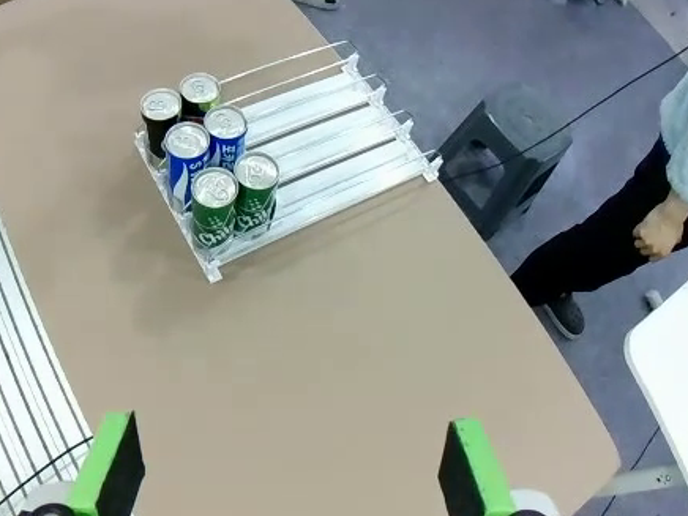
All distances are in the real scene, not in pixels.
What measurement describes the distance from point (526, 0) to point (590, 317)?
64.20 inches

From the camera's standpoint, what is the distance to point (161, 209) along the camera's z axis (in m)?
0.736

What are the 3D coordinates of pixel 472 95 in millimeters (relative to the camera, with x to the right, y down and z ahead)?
(524, -648, 2184)

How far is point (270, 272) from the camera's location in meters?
0.730

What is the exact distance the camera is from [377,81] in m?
2.098

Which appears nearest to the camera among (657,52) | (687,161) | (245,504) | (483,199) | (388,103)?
(245,504)

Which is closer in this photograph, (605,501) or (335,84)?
(335,84)

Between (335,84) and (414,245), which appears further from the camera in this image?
(335,84)

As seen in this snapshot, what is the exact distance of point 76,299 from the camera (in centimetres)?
66.0

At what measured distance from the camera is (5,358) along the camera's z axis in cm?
72.7

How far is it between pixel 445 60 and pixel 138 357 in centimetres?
196.0

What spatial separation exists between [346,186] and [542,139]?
1019mm

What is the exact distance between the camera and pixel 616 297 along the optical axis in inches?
77.68

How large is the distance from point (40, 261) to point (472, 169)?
1576 mm

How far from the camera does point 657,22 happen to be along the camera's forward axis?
2.867 meters

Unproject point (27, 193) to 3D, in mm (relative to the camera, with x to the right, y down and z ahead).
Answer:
(-438, -93, 702)

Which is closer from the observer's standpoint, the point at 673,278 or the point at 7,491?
the point at 7,491

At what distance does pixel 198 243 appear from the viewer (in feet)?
2.305

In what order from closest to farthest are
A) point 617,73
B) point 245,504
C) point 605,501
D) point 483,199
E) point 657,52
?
1. point 245,504
2. point 605,501
3. point 483,199
4. point 617,73
5. point 657,52

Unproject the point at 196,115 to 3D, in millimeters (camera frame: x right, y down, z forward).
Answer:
(-188, -185, 701)

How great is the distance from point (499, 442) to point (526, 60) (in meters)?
2.095

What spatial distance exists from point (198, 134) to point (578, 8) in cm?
276.8

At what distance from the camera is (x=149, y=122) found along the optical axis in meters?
0.655
